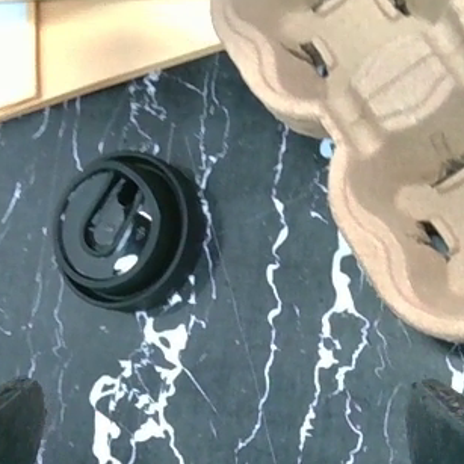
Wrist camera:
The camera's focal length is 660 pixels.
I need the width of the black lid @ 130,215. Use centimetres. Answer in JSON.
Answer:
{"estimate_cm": 8.5}
